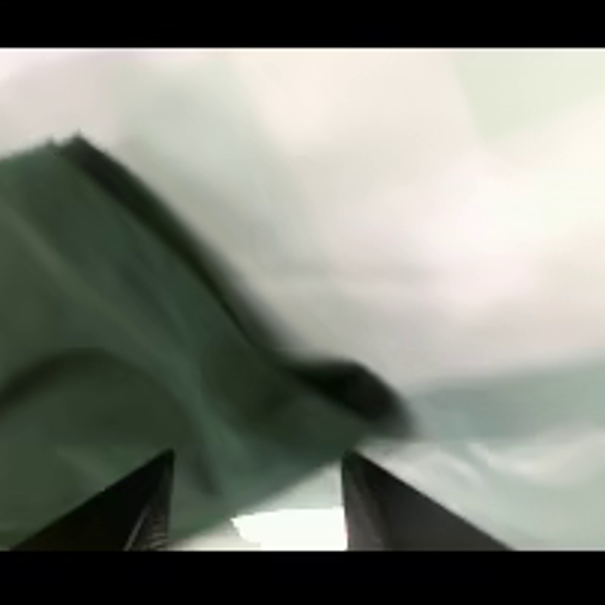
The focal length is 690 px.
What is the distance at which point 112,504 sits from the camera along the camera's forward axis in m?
0.148

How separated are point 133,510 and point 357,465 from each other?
0.062 metres

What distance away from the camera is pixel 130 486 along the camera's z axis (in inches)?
6.28

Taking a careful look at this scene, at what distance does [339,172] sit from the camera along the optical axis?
166 mm

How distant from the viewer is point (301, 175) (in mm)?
171

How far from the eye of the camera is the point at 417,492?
0.162 metres

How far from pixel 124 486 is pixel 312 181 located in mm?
87

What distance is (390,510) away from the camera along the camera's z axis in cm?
15.3

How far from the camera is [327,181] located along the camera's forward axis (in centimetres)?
16.9

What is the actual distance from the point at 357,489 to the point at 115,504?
2.41 inches

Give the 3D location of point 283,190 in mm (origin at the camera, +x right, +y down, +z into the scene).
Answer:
(-5, -28, 173)

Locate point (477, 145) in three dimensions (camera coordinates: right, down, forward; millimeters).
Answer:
(37, -33, 149)

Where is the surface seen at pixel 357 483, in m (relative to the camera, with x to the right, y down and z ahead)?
(0.014, 0.046, 0.174)

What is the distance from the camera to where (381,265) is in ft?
0.566

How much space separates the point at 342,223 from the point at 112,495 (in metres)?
0.085

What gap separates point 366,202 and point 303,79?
0.032 metres

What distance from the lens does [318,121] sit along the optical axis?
163 mm

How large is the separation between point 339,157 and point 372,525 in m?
0.088
